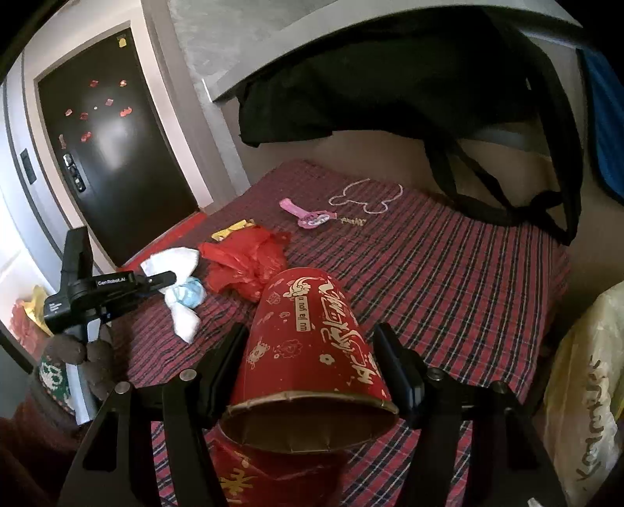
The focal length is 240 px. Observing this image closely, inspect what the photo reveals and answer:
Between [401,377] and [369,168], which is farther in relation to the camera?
[369,168]

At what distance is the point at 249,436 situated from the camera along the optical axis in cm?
8.1

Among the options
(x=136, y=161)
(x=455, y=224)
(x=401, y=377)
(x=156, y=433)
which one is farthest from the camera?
(x=136, y=161)

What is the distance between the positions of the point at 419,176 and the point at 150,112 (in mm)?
2255

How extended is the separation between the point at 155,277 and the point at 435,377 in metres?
0.298

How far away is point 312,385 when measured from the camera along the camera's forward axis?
62 millimetres

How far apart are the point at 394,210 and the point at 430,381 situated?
0.955ft

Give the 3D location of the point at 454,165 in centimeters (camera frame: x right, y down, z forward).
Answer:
(20.0, -13.7, 27.1)

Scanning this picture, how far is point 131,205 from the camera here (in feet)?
5.581

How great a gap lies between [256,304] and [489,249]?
0.886 ft

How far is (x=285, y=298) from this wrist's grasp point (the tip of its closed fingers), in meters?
0.031

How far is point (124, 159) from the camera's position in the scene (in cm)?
149.3

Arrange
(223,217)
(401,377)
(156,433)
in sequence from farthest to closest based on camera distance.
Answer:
(223,217) → (156,433) → (401,377)

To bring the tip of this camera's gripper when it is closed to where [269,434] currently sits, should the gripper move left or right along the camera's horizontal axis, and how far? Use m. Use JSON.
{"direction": "left", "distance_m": 0.020}

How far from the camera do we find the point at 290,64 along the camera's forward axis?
354mm

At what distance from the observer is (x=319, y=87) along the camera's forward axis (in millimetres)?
339

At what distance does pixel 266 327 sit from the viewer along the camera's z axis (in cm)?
9.4

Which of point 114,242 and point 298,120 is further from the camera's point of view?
point 114,242

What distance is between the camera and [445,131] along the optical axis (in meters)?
0.229

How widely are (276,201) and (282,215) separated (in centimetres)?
6.7

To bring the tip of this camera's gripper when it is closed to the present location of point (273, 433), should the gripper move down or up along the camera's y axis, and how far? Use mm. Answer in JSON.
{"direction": "down", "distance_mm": 41}

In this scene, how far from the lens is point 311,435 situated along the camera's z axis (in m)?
0.091

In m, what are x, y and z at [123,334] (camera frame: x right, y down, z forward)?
(-0.287, 0.109, 0.274)

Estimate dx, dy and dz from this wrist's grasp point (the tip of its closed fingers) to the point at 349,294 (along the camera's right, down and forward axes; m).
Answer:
(0.037, -0.007, 0.101)

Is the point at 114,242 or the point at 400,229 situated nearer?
the point at 400,229

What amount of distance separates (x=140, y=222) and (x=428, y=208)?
233.5 centimetres

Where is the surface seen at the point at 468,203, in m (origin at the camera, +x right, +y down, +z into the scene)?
(0.211, -0.080, 0.263)
